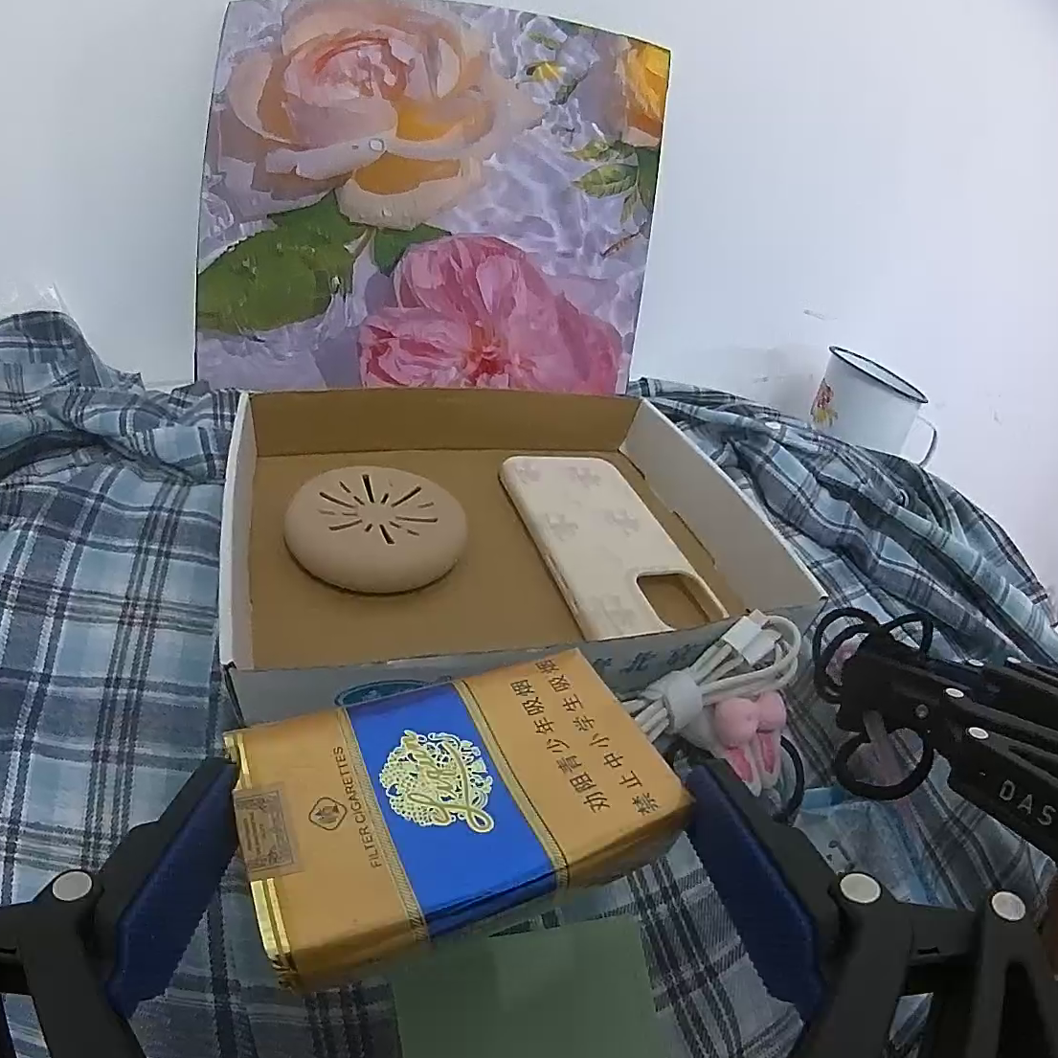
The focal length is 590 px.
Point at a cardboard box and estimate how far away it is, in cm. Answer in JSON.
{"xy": [303, 647], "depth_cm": 21.2}
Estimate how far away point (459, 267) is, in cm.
32.5
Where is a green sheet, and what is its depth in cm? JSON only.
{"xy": [532, 1041], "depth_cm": 11.5}
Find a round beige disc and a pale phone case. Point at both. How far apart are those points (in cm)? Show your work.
Round beige disc: at (368, 530), depth ≈ 24.2 cm
Pale phone case: at (596, 535), depth ≈ 27.1 cm
Gap in the image plane ≈ 10.2 cm
Depth gap = 27.1 - 24.2 = 2.9 cm
Distance = sqrt(gap in the image plane^2 + depth gap^2) = sqrt(10.2^2 + 2.9^2) = 10.6 cm
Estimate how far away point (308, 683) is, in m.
0.163
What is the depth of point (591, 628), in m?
0.229
